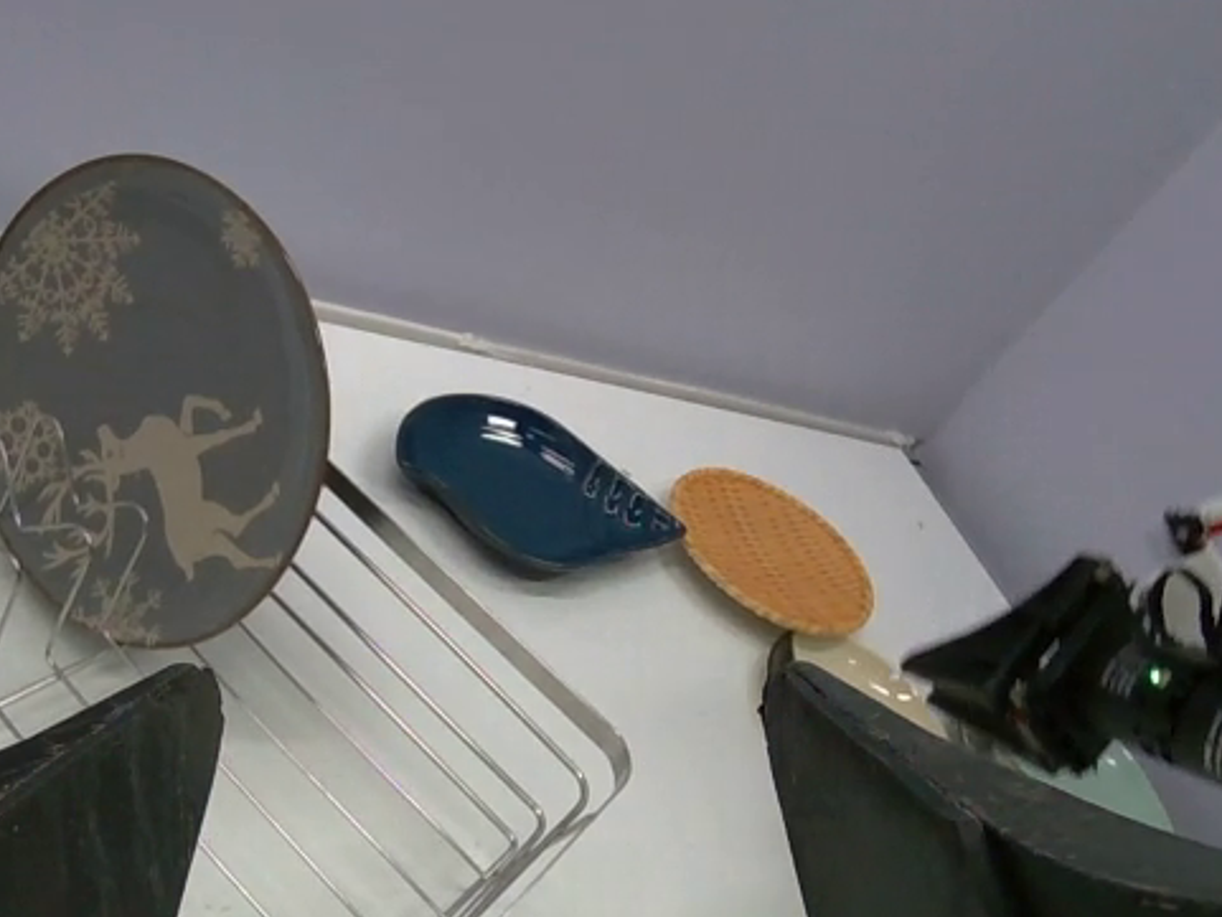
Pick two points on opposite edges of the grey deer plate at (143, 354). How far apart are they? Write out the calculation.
Real size ≈ 20.9 cm
Edges: (113, 159), (182, 645)
Apparent size = √((182 − 113)² + (645 − 159)²) = 491 px
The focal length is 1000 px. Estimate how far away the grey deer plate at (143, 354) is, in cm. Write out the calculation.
Depth = focal length × real size ÷ apparent size = 1000 × 20.9 ÷ 491 = 42.6 cm
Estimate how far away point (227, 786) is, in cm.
44.7
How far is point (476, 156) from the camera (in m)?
0.726
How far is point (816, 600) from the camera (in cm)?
75.2
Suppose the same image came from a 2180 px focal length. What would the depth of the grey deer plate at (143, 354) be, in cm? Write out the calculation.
Depth = focal length × real size ÷ apparent size = 2180 × 20.9 ÷ 491 = 92.8 cm
